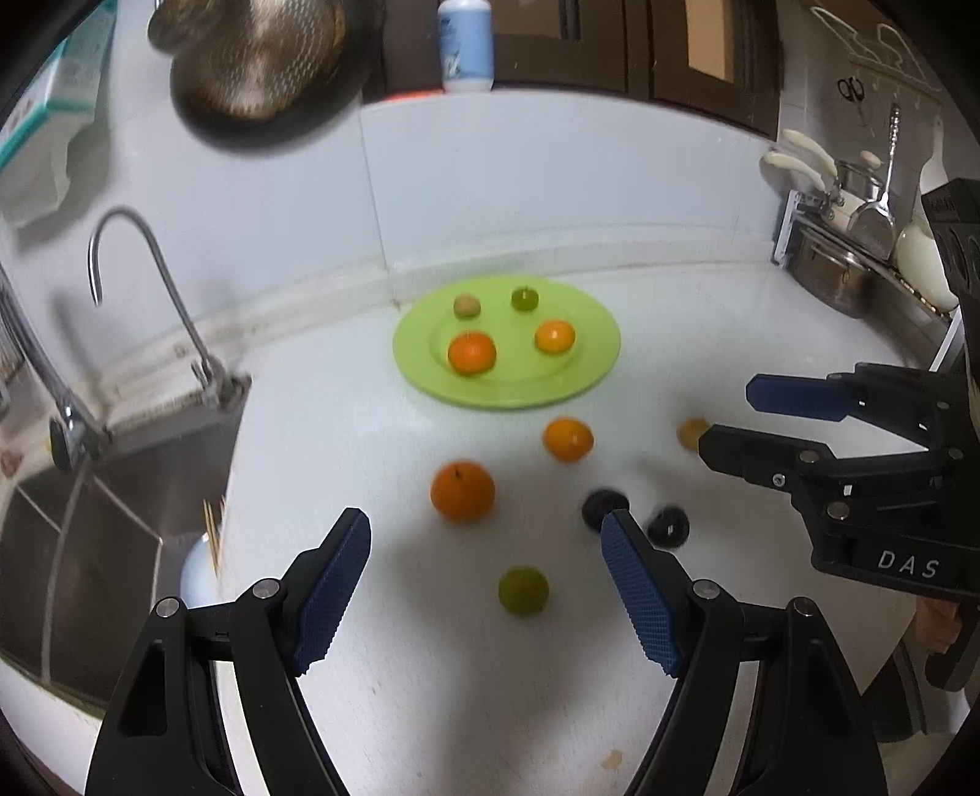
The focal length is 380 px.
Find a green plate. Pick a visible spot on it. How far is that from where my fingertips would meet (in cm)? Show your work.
Where the fingertips would meet: pixel (485, 513), depth ≈ 13.1 cm
Green plate: pixel (525, 377), depth ≈ 32.4 cm
Forward = object depth − fingertip depth = 32.4 − 13.1 = 19.3 cm
Right of the fingertips ≈ 3.5 cm
Down from the fingertips ≈ -6.8 cm
Straight-line distance = √(forward² + right² + down²) = √(19.3² + 3.5² + (-6.8)²) = 20.8 cm
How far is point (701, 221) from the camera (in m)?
0.474
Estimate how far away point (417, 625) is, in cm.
19.1
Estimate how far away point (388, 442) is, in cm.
28.8
